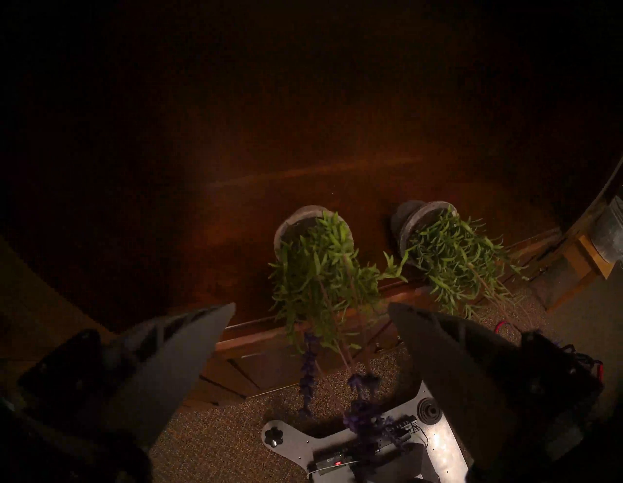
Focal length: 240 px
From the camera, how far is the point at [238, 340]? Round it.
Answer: 28 cm
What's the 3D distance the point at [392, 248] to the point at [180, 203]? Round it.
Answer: 36 cm
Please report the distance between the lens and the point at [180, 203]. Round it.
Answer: 40 cm
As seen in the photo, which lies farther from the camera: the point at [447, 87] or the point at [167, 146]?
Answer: The point at [447, 87]
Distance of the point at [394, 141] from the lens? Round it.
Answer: 49 cm
